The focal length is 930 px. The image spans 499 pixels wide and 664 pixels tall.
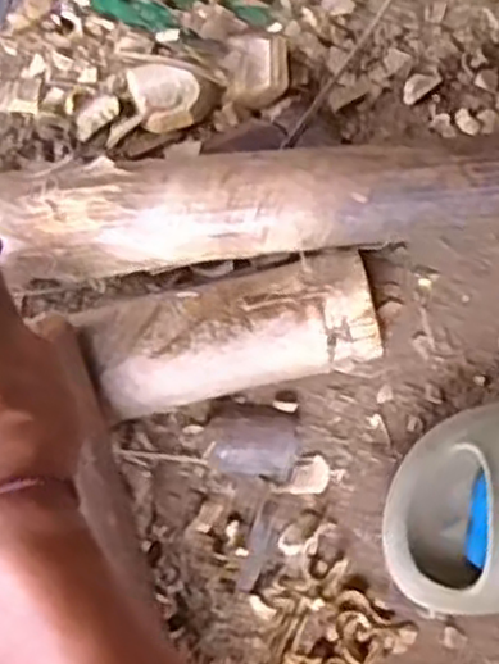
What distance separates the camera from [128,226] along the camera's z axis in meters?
0.540

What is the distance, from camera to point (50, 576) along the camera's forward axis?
276 millimetres

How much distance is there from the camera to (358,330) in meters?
0.535

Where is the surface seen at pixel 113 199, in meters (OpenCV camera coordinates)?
(-0.077, -0.077, 0.540)

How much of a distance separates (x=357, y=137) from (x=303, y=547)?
25.7 centimetres

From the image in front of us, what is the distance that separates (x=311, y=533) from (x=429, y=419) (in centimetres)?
9.6

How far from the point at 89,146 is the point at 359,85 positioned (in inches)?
7.24

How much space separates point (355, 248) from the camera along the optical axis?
1.829 ft

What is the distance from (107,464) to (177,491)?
73mm

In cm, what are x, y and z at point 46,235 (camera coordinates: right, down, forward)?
(-11.3, -5.6, 54.3)

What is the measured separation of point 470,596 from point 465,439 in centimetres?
8.3

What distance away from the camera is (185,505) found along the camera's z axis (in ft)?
1.851

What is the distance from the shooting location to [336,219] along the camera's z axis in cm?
53.5

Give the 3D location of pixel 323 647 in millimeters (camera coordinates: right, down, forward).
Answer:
(43, 173, 540)

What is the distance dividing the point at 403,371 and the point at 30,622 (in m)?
0.337

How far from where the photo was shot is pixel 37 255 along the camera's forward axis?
0.550 meters

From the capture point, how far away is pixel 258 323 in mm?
537

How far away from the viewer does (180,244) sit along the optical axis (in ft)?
1.797
